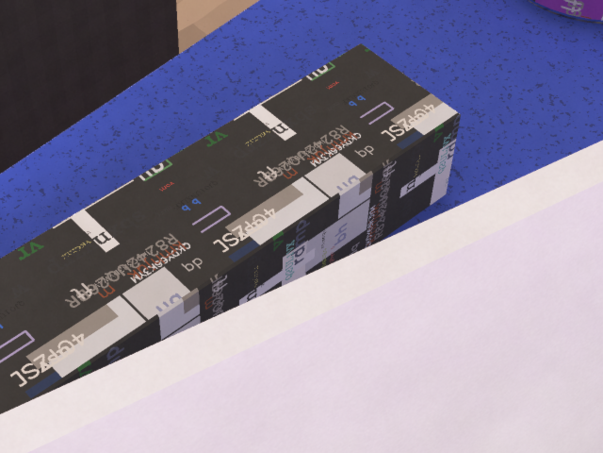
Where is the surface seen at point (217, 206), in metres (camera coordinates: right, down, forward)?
(-0.025, -0.006, 0.347)

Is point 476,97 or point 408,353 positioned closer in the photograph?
point 408,353

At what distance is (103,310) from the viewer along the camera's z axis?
0.321m

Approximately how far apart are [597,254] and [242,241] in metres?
0.158

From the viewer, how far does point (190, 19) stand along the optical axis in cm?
183.8

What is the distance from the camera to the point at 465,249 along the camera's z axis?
0.556 ft

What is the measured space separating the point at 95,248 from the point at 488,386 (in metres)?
0.158

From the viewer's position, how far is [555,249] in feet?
0.607

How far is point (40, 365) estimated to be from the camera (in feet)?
1.013

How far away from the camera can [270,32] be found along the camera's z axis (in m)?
0.459

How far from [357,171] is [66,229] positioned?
3.46 inches

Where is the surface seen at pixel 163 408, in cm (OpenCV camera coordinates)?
(-1.8, 2.3, 15.4)

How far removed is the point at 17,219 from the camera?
39.2cm

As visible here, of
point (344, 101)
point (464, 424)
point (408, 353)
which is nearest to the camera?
point (408, 353)

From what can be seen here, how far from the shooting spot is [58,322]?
31.8 centimetres

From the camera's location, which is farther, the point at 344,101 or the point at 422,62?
the point at 422,62

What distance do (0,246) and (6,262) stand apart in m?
0.056

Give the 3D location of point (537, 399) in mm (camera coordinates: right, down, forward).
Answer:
(45, 33, 225)

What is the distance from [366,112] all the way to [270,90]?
7.2 cm

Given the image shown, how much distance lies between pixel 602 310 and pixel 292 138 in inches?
6.68

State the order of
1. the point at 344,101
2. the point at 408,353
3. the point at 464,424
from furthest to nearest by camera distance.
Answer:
the point at 344,101, the point at 464,424, the point at 408,353

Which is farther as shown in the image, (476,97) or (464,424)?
(476,97)

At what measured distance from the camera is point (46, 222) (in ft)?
1.286
